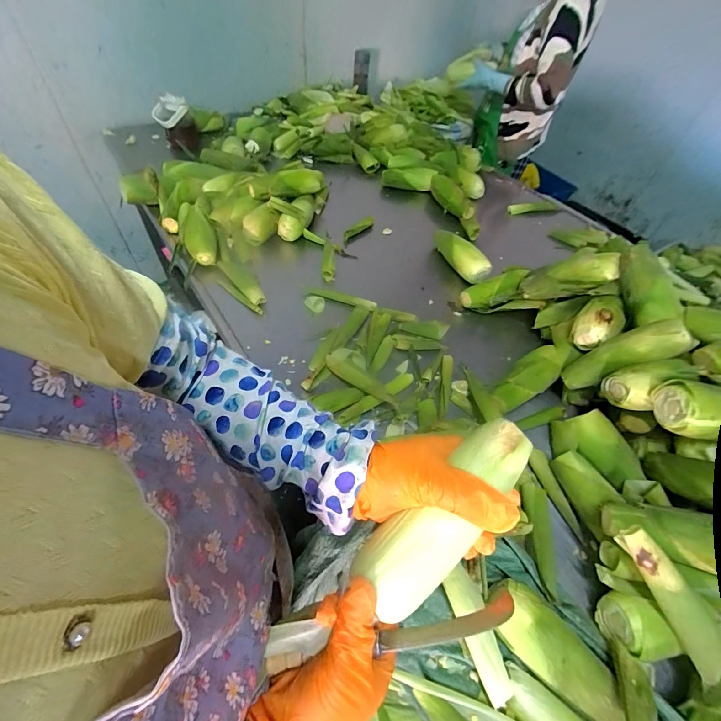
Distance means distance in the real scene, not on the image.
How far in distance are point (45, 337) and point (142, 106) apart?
151.3 centimetres

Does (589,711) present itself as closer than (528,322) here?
Yes

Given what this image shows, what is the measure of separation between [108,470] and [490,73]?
1.925 metres

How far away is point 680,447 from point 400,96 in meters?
1.782

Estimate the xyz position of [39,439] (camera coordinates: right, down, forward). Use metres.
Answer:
(-0.137, 0.034, 0.147)

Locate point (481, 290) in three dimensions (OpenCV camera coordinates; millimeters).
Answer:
(285, -165, 813)

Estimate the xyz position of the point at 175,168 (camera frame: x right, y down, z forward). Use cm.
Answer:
(-54.7, -56.8, 102.5)

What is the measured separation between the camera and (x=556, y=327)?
2.455ft

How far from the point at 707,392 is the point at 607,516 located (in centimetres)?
21.4

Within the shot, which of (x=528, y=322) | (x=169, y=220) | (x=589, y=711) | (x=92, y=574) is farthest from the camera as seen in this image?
(x=169, y=220)

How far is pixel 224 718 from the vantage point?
0.710ft

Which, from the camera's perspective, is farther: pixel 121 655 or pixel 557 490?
pixel 557 490

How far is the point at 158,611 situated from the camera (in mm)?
186

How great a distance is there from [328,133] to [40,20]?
0.873m

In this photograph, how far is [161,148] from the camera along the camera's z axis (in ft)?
4.132

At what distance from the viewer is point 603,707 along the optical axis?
1.242 feet

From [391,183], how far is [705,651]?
1.291m

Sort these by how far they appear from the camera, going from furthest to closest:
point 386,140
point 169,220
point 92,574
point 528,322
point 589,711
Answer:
point 386,140 > point 169,220 > point 528,322 > point 589,711 > point 92,574

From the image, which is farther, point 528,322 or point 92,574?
point 528,322

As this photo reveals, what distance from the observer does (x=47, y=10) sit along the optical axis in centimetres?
101.1

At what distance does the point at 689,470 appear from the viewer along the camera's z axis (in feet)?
1.592

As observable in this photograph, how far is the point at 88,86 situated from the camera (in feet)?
3.742

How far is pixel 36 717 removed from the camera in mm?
135
